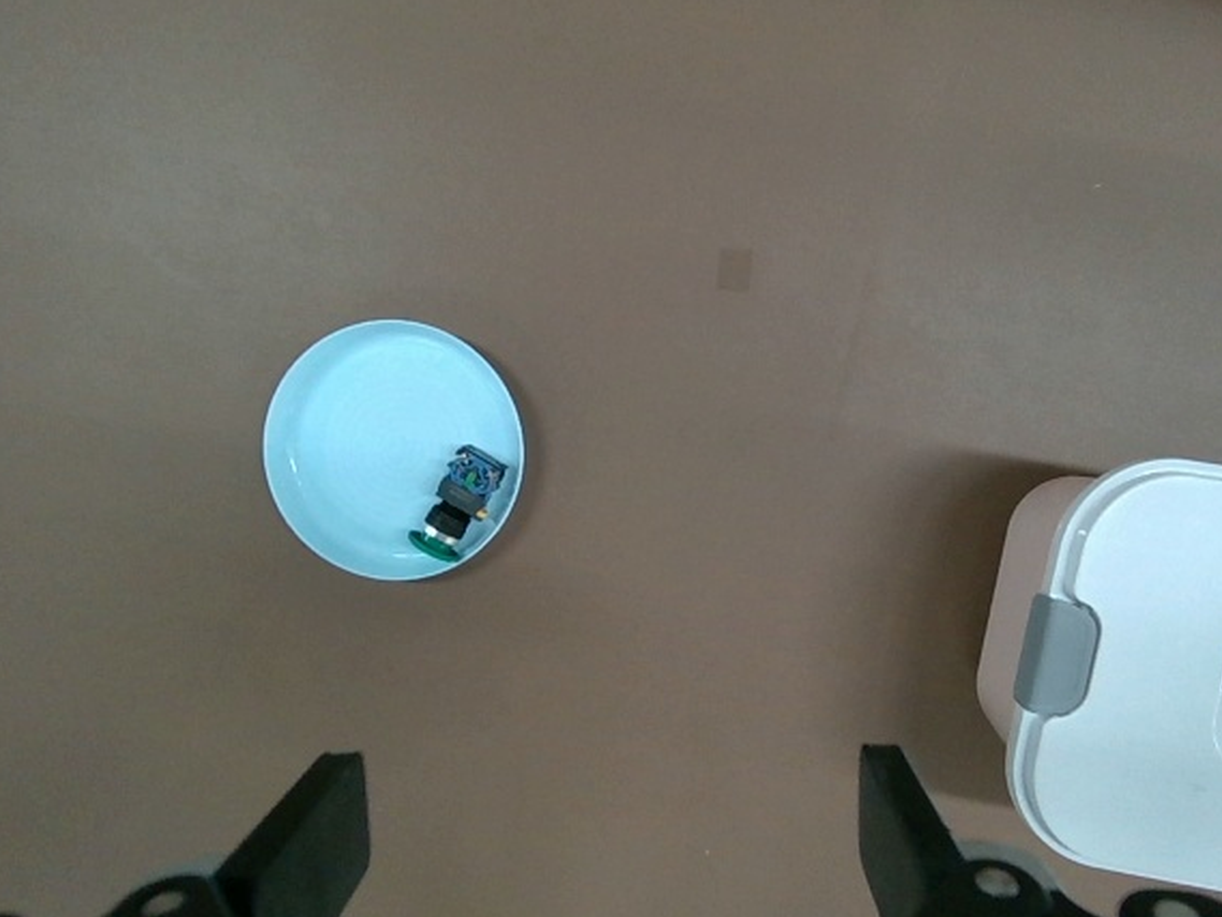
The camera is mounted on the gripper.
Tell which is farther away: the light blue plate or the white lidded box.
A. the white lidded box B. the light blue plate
B
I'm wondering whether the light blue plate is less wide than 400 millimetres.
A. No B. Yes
B
